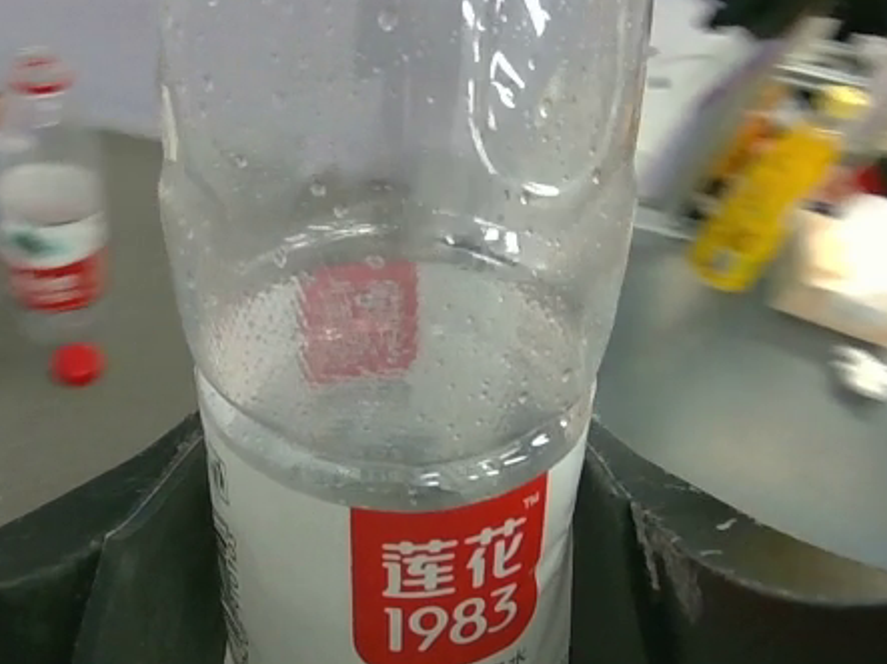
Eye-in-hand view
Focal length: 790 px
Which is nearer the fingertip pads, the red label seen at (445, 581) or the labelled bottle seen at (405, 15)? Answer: red label
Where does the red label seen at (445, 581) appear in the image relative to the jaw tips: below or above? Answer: below
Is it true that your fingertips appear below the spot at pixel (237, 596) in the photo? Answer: no
